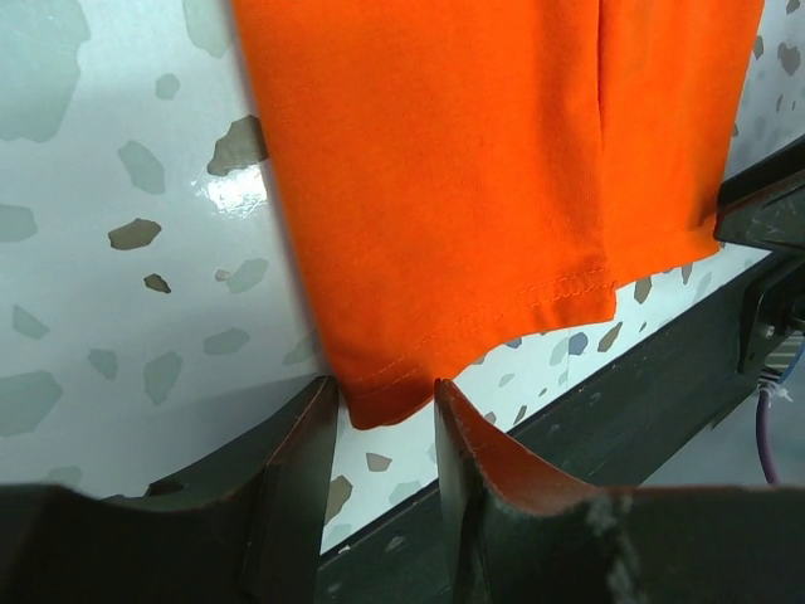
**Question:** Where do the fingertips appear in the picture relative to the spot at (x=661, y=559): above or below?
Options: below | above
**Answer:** above

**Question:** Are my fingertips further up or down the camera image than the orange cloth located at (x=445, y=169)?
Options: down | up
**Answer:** down

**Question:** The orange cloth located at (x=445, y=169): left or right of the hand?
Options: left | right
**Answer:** right

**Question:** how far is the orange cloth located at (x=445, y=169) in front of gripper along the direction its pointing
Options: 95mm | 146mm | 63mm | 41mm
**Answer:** 41mm

